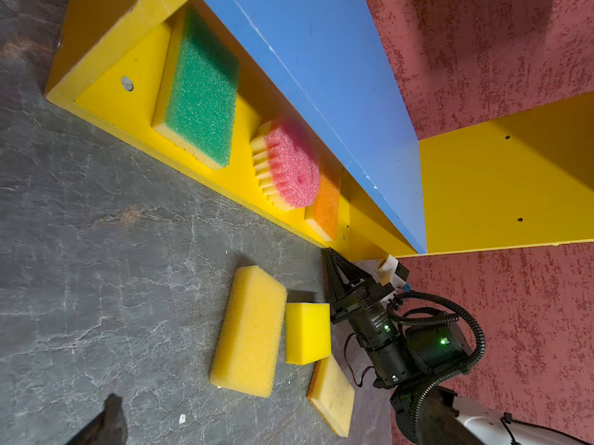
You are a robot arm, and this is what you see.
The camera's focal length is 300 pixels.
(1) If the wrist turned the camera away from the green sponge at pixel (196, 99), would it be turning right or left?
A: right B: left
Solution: A
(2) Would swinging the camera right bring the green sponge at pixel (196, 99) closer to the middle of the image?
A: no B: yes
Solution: A
